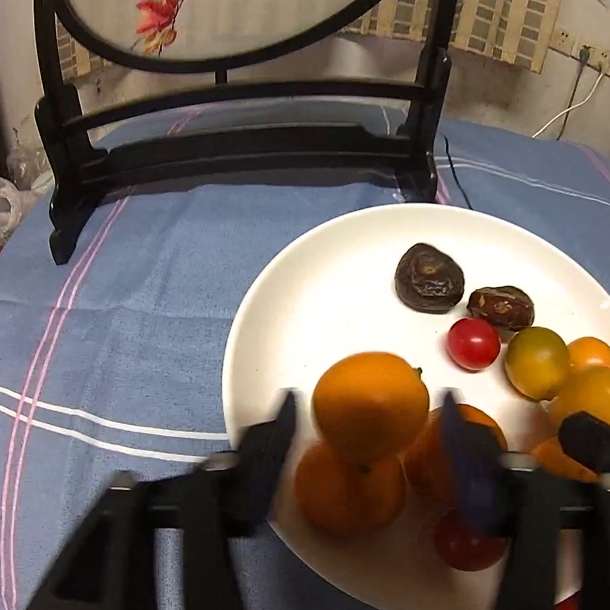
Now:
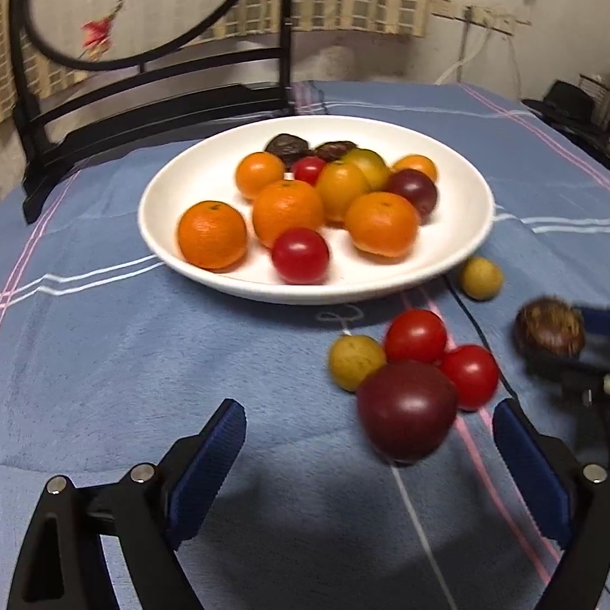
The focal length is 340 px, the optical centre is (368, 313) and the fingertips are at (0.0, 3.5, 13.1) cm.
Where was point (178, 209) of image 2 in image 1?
[274, 361]
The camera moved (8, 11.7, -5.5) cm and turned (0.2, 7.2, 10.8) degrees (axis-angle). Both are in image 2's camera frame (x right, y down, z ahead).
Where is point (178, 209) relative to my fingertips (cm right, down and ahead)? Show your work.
Match in image 1: (274, 361)
Lens distortion: too large to triangulate
Depth by eye ≈ 21.7 cm
Right of the camera ≈ -14.2 cm
Down from the camera ≈ -7.8 cm
Offset = (right, down, depth) − fingertips = (-14.2, -7.8, 21.7) − (0.0, 3.5, 13.1) = (-14.2, -11.3, 8.6) cm
Would closing now pinch that exact spot? no
